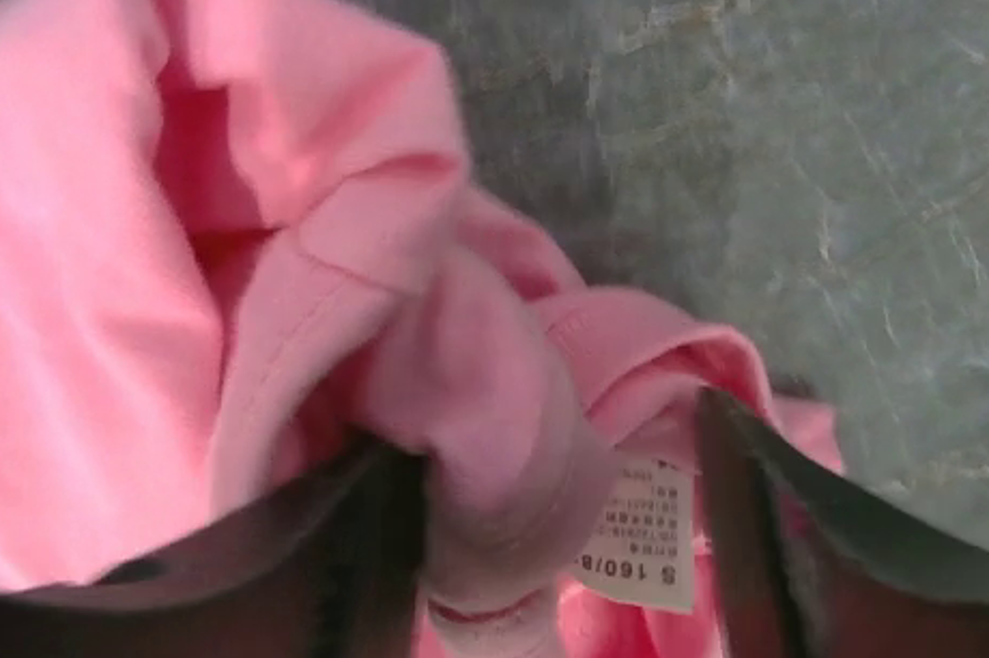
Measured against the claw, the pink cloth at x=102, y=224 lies left.
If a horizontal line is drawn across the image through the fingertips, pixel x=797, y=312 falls above it.
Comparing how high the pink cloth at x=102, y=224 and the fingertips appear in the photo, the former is higher.
